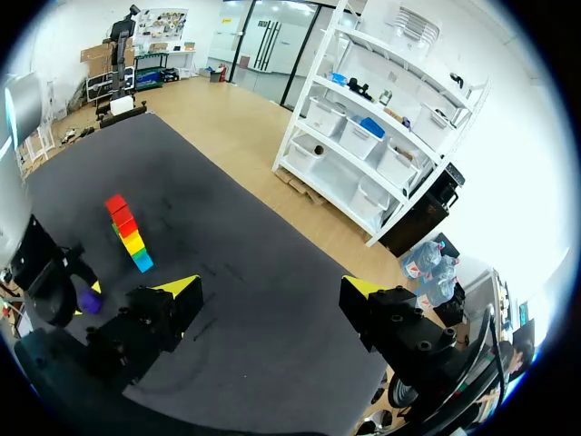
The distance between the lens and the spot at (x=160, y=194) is 0.40 m.
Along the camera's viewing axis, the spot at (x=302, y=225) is 1.43 m out.
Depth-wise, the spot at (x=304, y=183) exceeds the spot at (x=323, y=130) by 0.38 m.
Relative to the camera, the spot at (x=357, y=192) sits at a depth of 1.43 m.
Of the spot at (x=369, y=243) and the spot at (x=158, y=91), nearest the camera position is the spot at (x=369, y=243).
